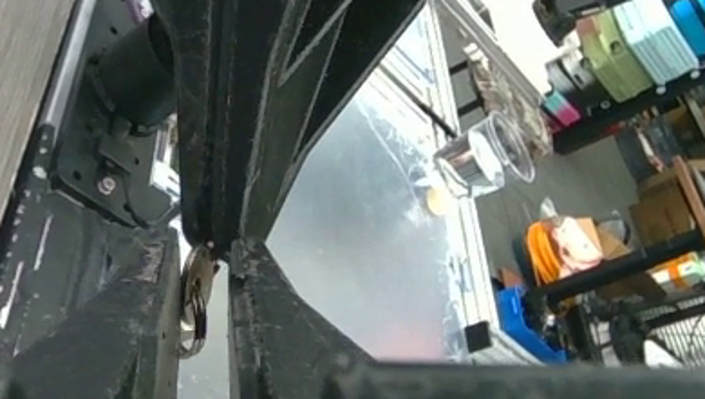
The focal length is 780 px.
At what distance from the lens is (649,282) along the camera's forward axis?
3.627m

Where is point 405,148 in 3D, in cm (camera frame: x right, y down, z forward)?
(5.8, -5.9, 92.6)

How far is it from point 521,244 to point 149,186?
323.8cm

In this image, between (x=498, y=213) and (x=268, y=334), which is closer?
(x=268, y=334)

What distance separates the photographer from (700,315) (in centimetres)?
348.7

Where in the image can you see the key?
(192,304)

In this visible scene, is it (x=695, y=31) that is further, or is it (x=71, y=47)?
(x=695, y=31)

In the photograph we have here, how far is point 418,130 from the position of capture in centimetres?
98.6

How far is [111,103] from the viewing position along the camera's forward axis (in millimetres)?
491

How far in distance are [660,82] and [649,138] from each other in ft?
2.724

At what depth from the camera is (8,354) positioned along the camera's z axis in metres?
0.373

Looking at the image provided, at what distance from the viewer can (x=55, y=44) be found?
0.496 m

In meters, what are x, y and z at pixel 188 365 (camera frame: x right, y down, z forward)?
(-0.101, 0.102, 0.479)

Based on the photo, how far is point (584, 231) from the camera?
3.793 meters

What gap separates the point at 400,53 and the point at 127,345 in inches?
39.65

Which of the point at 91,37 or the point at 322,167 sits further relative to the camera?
the point at 322,167

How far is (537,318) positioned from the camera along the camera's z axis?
3.400 meters

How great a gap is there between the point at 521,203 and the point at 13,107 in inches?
139.42
